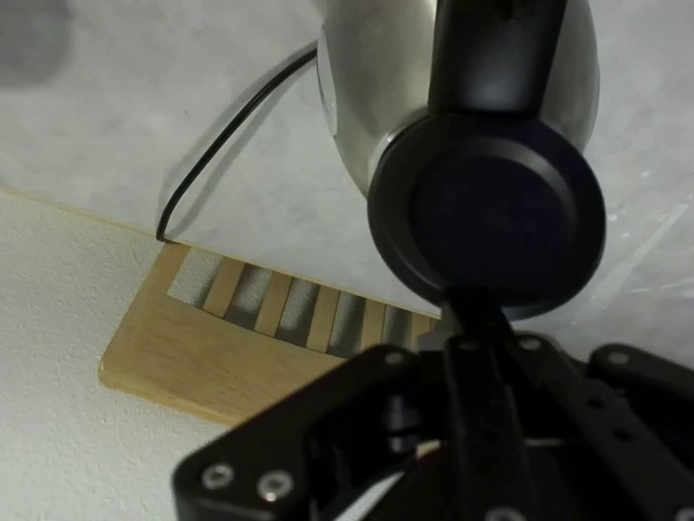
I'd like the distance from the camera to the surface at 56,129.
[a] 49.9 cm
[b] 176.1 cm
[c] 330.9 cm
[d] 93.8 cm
a
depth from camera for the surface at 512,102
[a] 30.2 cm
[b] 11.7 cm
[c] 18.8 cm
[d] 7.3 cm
c
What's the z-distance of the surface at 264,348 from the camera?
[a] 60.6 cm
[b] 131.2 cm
a
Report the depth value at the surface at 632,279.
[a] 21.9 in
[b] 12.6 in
a
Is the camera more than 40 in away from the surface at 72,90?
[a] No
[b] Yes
a
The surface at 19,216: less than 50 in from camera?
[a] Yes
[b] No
a
